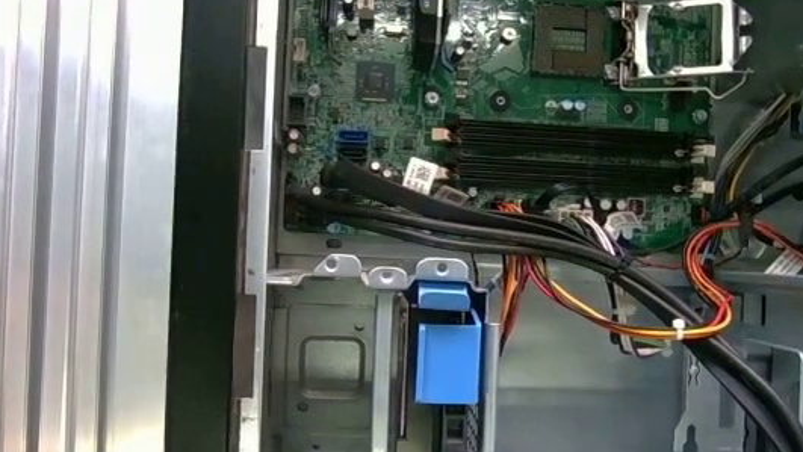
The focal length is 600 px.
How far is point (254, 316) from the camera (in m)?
0.187
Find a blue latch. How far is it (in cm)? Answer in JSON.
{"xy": [449, 349], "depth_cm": 20.1}
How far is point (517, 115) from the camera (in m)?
0.345
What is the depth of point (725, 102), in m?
0.365
